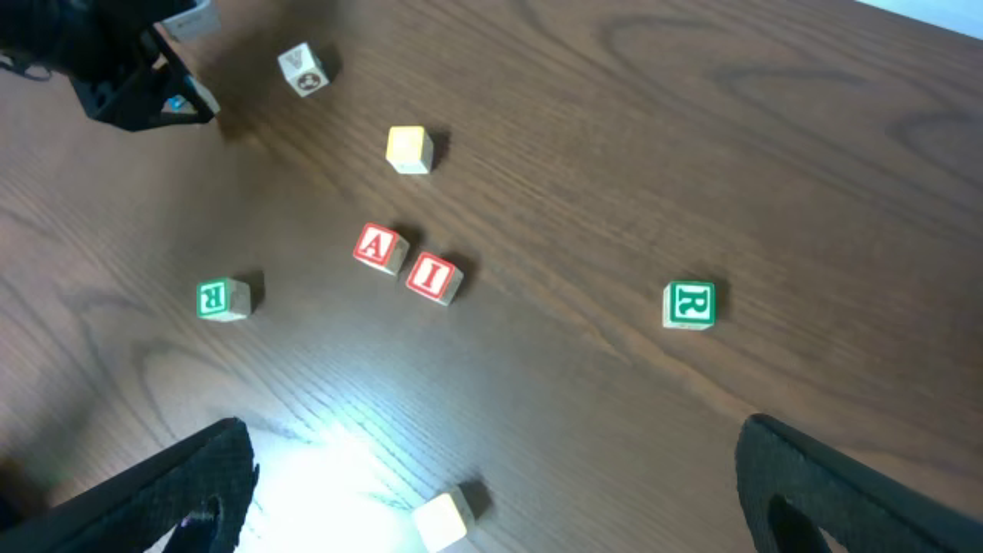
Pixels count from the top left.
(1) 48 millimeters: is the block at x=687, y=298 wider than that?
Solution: No.
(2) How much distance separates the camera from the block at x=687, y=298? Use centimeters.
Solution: 34.5 centimeters.
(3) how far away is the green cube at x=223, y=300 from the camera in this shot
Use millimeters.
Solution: 413 millimeters.
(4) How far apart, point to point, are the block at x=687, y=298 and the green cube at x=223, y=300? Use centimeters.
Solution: 36.5 centimeters.
